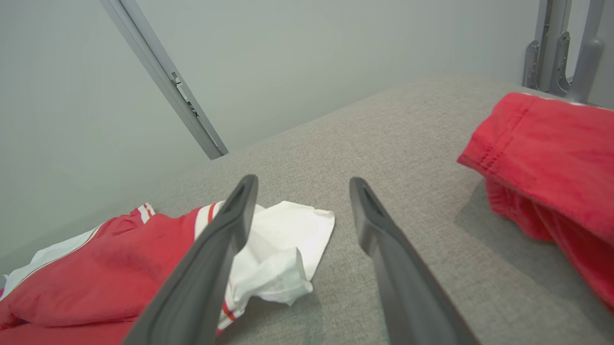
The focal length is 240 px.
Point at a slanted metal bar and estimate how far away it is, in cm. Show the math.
Location: (163, 81)
Opposite edges: (155, 82), (176, 68)
Apparent size = √((176 − 155)² + (82 − 68)²) = 25 px
Real size ≈ 6.7 cm
Distance from the camera = focal length × real size ÷ apparent size = 240 × 6.7 ÷ 25 = 64.3 cm
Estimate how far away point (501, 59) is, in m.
0.66
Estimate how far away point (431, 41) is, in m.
0.62
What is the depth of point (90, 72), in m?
0.56
